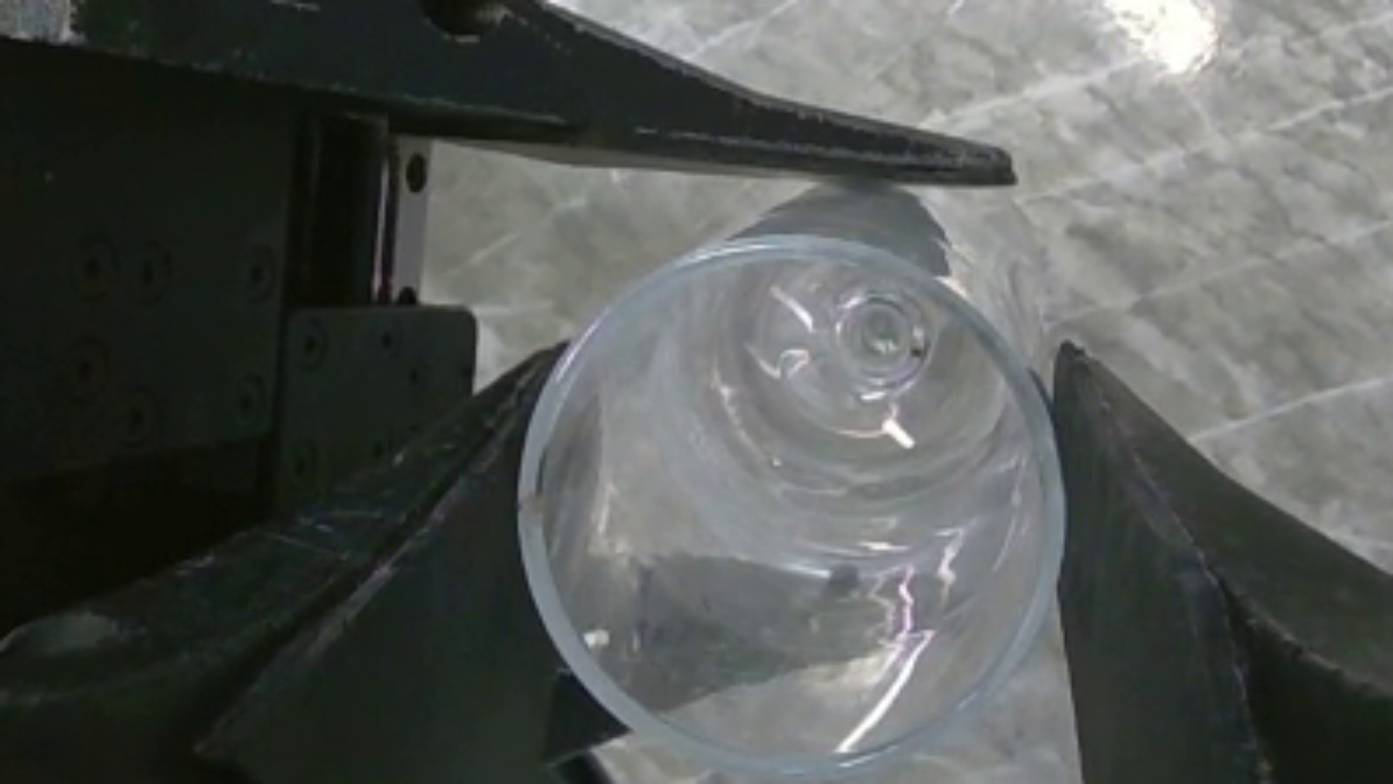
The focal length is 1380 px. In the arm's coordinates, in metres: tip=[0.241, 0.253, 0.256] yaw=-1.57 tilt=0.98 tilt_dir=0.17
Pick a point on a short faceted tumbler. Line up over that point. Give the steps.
Short faceted tumbler: pixel (792, 481)
Spot straight below the gripper: (870, 377)
Error right in the image: about -0.009 m
Error up in the image: about -0.013 m
Image right, in the arm's axes = (cos(yaw), sin(yaw)) = (cos(-1.57), sin(-1.57)) = (0.001, -1.000)
Image up, in the arm's axes = (-sin(yaw), cos(yaw)) = (1.000, 0.001)
Move = error right * image right + error up * image up = -0.009 * (0.001, -1.000) + (-0.013) * (1.000, 0.001) = (-0.013, 0.009) m
Goal = tip + move = (0.241, 0.253) + (-0.013, 0.009) = (0.228, 0.262) m
Distance to move = sqrt((-0.013)^2 + 0.009^2) = 0.016 m
Lined up before moving (within 0.02 m)? 0.016 < 0.02, so yes
